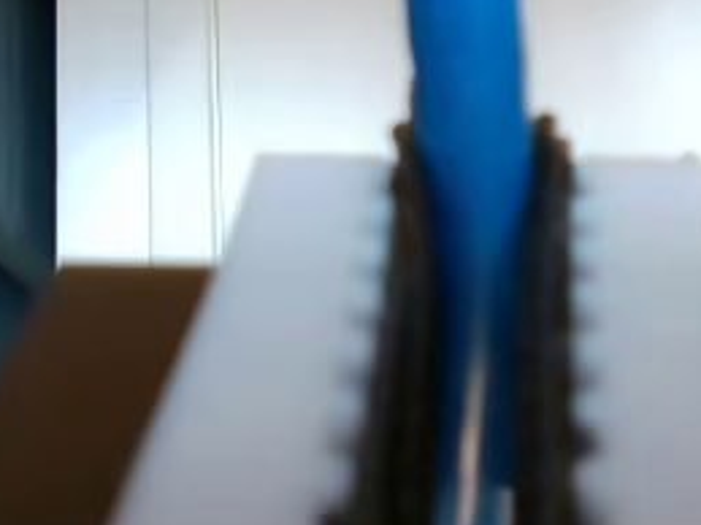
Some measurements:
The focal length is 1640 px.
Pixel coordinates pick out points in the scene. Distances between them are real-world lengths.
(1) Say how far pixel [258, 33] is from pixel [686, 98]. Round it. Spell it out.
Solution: Thirty-nine centimetres.
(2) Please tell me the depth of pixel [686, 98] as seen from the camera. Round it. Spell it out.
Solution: One hundred forty-eight centimetres.
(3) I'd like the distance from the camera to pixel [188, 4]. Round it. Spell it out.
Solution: One hundred forty-eight centimetres.
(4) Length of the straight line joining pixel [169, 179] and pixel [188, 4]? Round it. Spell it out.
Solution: Seventeen centimetres.
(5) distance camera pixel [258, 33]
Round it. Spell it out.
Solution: One hundred forty-six centimetres.
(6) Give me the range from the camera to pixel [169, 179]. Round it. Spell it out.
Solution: One hundred forty-three centimetres.
